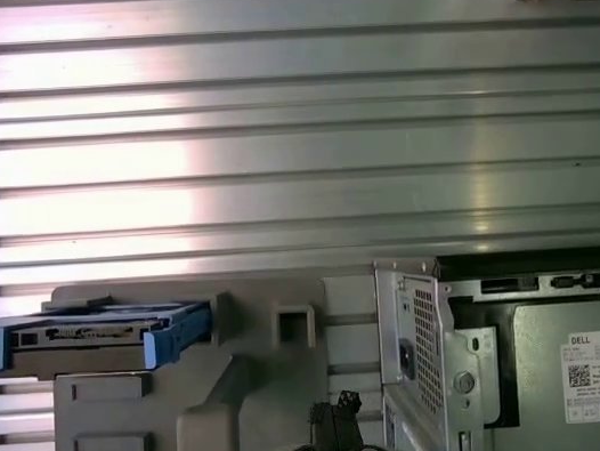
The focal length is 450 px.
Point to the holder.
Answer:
(170, 423)

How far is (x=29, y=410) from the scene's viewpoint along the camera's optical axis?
0.36 m

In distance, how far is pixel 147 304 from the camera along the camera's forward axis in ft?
1.17

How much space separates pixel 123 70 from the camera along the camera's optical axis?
379 millimetres

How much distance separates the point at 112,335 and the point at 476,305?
16.9 centimetres

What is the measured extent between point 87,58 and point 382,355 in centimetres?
34.2

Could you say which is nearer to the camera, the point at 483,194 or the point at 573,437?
the point at 573,437

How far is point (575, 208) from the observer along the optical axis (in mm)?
373

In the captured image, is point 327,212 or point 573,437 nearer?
point 573,437

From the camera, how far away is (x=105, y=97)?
37.8cm

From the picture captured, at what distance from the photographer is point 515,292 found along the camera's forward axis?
20.1cm

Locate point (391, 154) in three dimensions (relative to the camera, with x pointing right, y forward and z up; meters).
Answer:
(0.076, 0.375, 0.058)

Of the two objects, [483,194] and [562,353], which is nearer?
[562,353]

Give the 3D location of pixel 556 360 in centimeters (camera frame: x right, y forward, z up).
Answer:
(12.1, 20.7, -6.3)

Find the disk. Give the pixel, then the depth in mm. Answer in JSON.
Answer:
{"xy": [89, 335], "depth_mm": 212}

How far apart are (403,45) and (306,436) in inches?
12.96

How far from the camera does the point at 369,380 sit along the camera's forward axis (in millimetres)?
360

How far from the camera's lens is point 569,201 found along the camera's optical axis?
1.225ft

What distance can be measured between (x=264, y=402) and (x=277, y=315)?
8.4 centimetres
